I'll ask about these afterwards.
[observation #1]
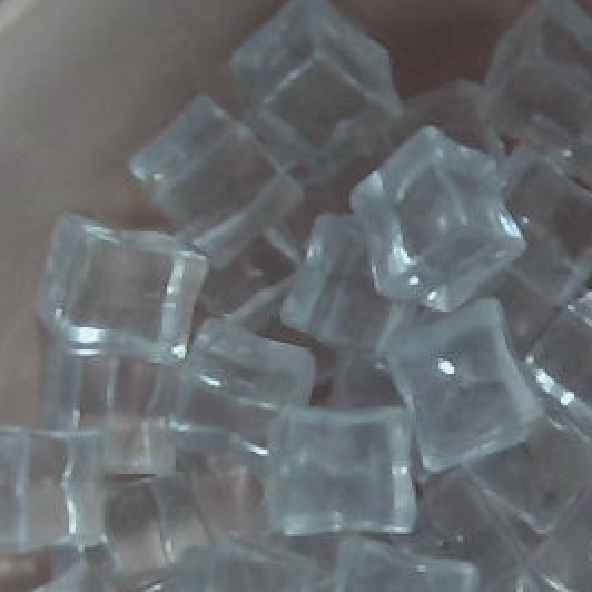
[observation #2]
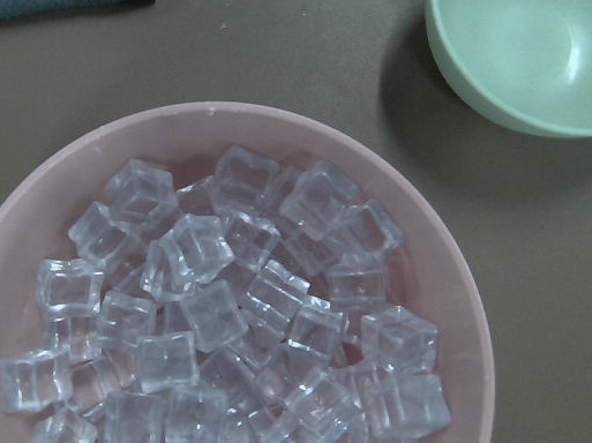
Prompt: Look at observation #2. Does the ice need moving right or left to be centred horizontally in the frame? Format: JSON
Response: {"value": "right"}

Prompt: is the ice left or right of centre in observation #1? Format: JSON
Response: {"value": "right"}

